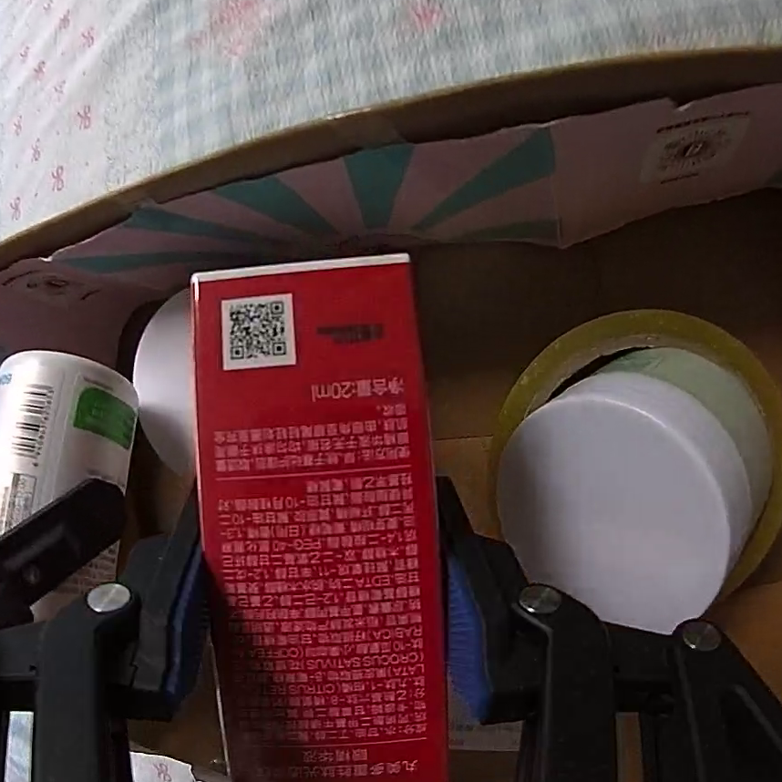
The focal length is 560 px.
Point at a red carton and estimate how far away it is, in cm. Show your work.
Pixel: (315, 478)
Edges: (203, 543), (436, 524)
Span in the image = √((436 - 203)² + (543 - 524)²) = 234 px
Physical span ≈ 4.0 cm
Depth = focal length · physical span / span in the image = 560 · 4.0 / 234 = 9.6 cm
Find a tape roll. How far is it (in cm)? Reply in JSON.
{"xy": [569, 354], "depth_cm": 14.6}
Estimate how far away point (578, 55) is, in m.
0.176
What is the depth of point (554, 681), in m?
0.058
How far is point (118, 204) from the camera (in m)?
0.143
